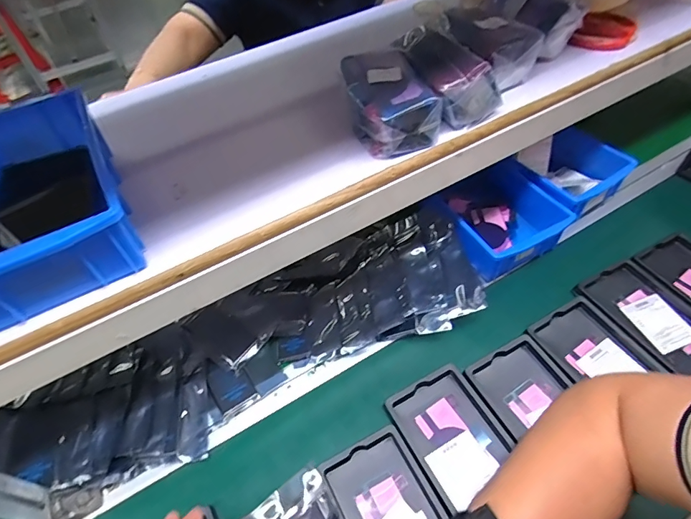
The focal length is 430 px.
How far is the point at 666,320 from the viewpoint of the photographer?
1.693ft

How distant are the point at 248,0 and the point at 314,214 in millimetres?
762

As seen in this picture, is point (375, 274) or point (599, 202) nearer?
point (375, 274)

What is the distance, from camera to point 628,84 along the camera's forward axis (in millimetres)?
543

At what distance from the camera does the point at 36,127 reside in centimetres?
38.8

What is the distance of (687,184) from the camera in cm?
66.4

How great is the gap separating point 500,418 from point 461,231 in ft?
0.754

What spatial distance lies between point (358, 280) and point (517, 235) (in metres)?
0.238

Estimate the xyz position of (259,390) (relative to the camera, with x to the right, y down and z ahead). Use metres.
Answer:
(-0.100, 0.153, 0.500)

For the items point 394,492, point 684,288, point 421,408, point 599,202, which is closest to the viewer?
point 394,492

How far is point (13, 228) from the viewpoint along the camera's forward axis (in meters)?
0.644

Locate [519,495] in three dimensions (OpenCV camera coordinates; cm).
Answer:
(12.8, 17.3, 31.5)

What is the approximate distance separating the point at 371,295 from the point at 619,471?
0.297 metres

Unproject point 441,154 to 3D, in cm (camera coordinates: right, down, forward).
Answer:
(9.0, -9.8, 40.2)

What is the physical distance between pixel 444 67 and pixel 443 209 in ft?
0.765

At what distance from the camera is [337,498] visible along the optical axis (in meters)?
0.420

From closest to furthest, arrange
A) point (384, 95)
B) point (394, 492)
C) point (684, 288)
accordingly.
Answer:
point (384, 95)
point (394, 492)
point (684, 288)

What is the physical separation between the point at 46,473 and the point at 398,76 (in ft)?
1.700

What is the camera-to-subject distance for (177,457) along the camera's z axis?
1.477 feet

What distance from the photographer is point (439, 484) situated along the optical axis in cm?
42.1

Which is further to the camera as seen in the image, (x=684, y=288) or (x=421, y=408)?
(x=684, y=288)

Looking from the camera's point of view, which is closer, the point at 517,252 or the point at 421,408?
the point at 421,408

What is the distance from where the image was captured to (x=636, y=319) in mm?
522
